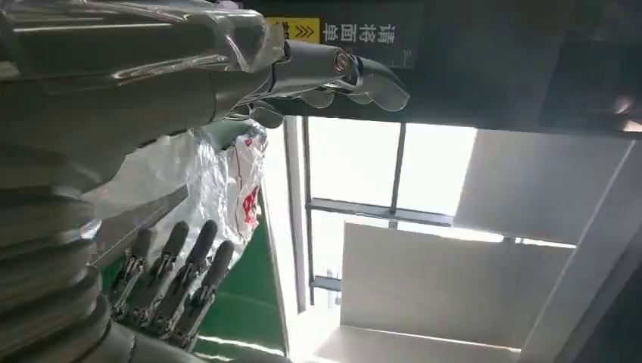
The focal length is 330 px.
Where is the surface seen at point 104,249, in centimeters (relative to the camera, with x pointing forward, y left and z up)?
(32.6, 22.6, -6.7)

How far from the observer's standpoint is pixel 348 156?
288.2cm

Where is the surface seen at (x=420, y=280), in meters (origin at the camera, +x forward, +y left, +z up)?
(2.964, -0.862, -0.897)

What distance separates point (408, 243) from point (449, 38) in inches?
107.41

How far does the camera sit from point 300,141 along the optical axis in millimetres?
2859

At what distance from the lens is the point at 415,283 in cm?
300.2

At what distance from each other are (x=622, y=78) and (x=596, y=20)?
4.5 centimetres

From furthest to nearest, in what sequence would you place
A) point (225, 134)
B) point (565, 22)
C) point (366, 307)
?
point (366, 307) → point (225, 134) → point (565, 22)

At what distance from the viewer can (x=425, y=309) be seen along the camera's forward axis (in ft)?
10.218

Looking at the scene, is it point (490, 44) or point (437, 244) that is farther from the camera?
point (437, 244)

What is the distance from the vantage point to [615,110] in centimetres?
22.8

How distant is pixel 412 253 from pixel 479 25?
2806 millimetres

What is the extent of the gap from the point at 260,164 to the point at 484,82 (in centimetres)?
52.1

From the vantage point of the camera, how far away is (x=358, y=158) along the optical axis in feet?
9.345

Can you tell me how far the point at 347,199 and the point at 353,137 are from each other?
0.676m

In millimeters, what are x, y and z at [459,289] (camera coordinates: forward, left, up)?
(2852, -1173, -939)

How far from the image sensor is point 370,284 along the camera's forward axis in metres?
3.207

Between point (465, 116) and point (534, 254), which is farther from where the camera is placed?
point (534, 254)

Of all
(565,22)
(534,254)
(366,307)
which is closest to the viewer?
(565,22)

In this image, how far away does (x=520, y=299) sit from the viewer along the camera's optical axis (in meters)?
2.681

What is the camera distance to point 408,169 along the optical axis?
107.40 inches

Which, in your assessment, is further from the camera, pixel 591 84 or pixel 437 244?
pixel 437 244

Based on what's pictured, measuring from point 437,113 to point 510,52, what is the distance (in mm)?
65
